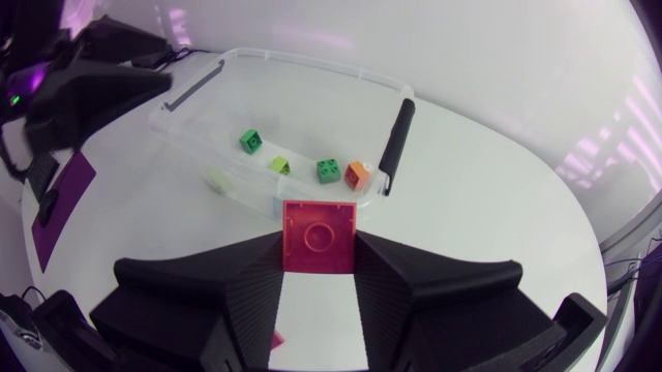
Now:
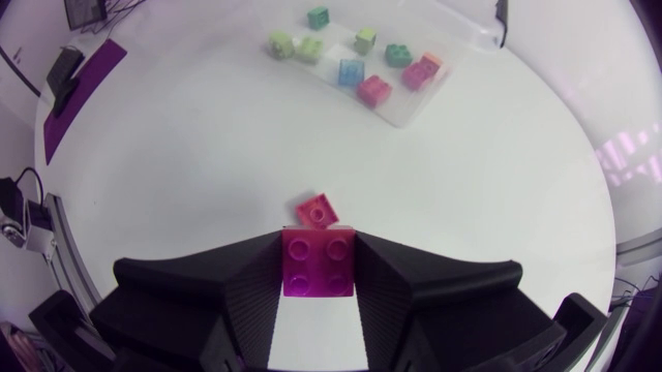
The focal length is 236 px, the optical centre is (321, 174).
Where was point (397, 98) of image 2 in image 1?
hidden
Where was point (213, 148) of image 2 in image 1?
hidden
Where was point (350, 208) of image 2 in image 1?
[295, 324]
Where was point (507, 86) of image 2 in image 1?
[443, 157]
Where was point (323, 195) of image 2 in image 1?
hidden
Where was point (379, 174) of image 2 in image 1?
[315, 293]
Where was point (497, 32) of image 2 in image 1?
[375, 190]
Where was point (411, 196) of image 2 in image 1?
[346, 306]
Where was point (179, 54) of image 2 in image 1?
[139, 185]
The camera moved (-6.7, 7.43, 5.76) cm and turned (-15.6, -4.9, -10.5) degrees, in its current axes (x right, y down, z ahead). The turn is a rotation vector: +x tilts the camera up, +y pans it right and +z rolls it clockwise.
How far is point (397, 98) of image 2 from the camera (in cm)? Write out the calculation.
In image 1: hidden, so can't triangulate
Estimated depth ~ 24.1 cm
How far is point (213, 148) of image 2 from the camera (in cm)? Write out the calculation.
In image 1: hidden, so can't triangulate
Estimated depth ~ 26.6 cm
